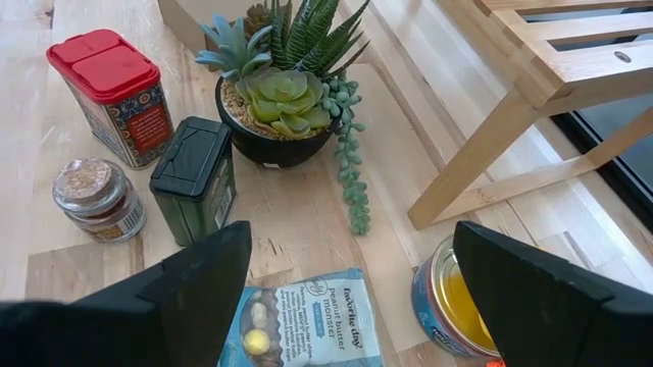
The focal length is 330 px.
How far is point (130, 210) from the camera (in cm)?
22.7
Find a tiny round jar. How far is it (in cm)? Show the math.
Pixel: (94, 193)
Endpoints: (66, 164), (135, 233)
Apparent span = sqrt((135 - 66)^2 + (233 - 164)^2) = 98 px
True span: about 6.4 cm
Distance from the camera = focal length * true span / apparent span = 330 * 6.4 / 98 = 21.6 cm
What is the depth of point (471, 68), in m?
0.445
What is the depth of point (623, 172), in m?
0.365
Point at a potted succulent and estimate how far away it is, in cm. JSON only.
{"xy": [287, 97], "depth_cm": 24.2}
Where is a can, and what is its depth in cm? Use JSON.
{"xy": [112, 76], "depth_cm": 21.6}
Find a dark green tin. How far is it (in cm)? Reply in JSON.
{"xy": [191, 179], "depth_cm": 18.7}
